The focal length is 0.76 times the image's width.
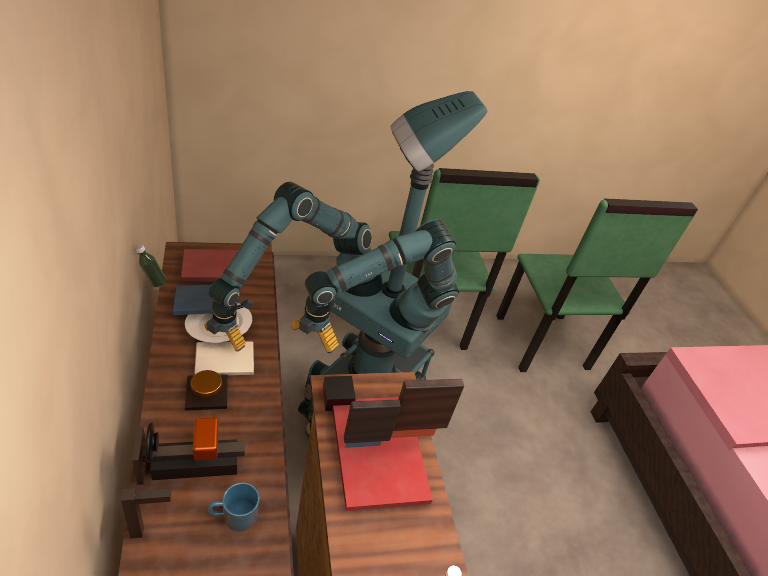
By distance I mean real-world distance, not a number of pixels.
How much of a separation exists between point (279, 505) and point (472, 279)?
1.719 meters

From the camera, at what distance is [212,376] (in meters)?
1.781

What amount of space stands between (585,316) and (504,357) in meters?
0.729

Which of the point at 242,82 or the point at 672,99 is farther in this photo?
the point at 672,99

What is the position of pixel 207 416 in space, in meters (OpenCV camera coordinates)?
(-0.521, 0.379, 1.745)

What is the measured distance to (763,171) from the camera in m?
3.861

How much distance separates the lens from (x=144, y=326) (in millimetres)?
2223

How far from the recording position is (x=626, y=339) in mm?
3607

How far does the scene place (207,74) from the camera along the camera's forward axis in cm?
281.3

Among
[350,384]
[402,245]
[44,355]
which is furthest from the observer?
[350,384]

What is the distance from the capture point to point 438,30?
285.9 centimetres

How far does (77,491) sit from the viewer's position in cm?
129.8

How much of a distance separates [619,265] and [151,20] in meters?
2.275

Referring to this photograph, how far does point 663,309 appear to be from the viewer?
3.888 m

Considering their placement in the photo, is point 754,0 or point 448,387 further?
point 754,0

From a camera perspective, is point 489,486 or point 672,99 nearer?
point 489,486

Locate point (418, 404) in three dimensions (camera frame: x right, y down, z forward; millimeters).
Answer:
(85, 286, 1453)

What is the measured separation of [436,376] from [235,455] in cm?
167.1

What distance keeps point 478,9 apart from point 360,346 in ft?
5.679

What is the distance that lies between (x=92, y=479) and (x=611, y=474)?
234.5 centimetres

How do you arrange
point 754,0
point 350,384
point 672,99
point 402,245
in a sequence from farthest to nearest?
point 672,99
point 754,0
point 350,384
point 402,245

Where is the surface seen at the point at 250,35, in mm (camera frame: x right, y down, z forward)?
(-615, -1163, 2725)

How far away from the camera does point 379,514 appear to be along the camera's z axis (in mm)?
1469
